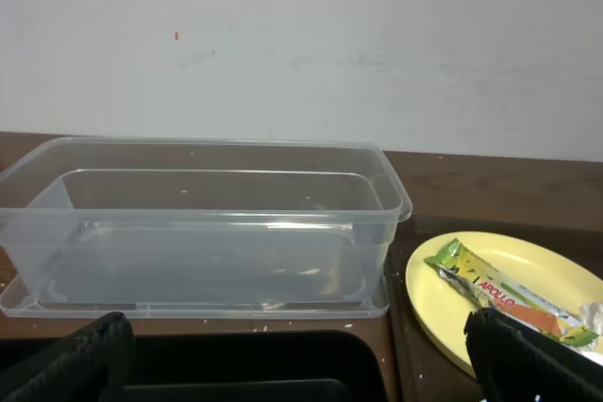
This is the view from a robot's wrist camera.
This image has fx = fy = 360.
The yellow plate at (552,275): still ahead of the fingertips after they advance 130 millimetres in the direction they face? Write 1 for yes and 0 for no. -> 1
With respect to the gripper, is the yellow plate located on the left or on the right? -> Right
